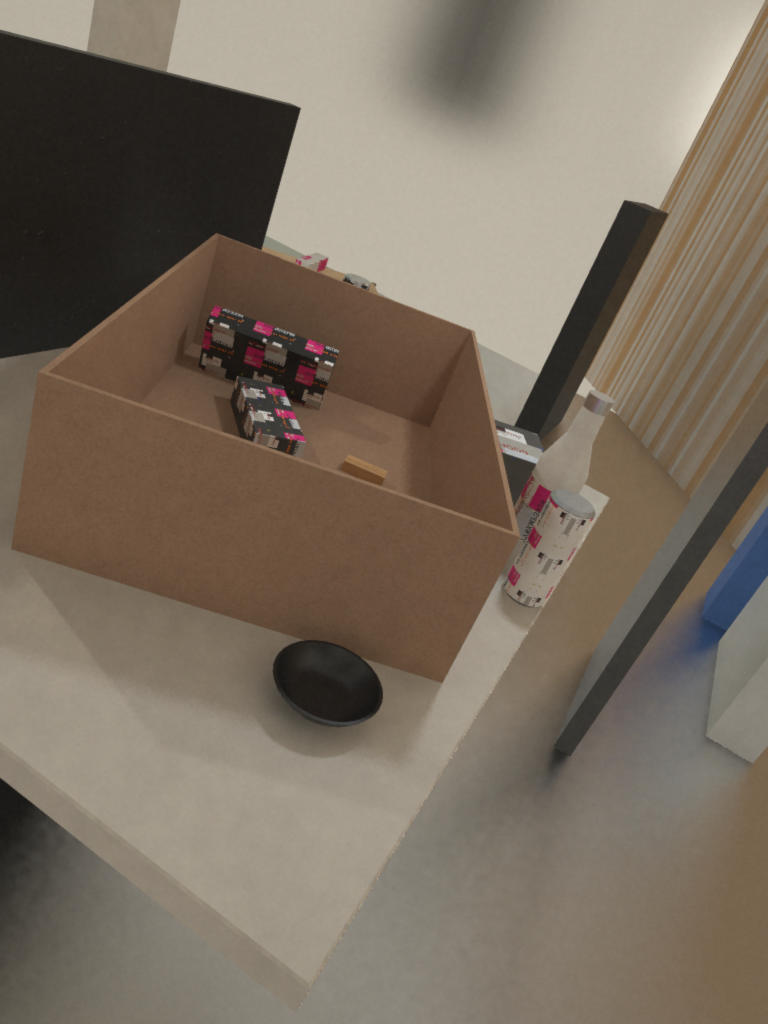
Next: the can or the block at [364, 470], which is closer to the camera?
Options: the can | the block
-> the can
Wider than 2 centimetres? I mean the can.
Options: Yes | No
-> Yes
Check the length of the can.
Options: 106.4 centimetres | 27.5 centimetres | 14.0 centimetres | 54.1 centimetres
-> 14.0 centimetres
